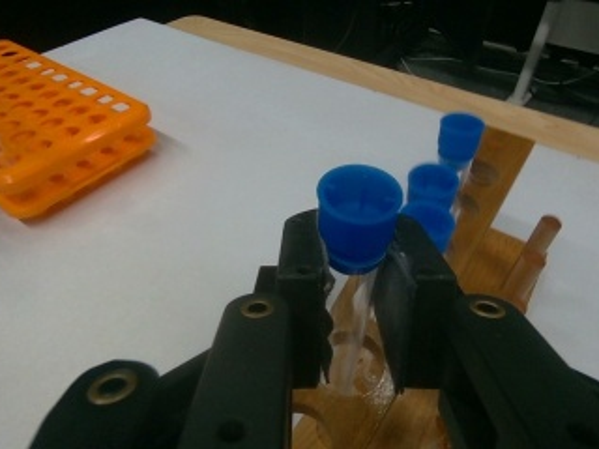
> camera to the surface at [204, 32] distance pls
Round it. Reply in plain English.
24 inches.
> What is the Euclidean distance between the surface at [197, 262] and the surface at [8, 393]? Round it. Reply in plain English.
Just about 5 inches.
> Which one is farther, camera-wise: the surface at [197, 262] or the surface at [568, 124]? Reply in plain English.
The farther one is the surface at [568, 124].
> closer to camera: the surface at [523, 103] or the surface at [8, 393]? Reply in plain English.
Should be the surface at [8, 393].
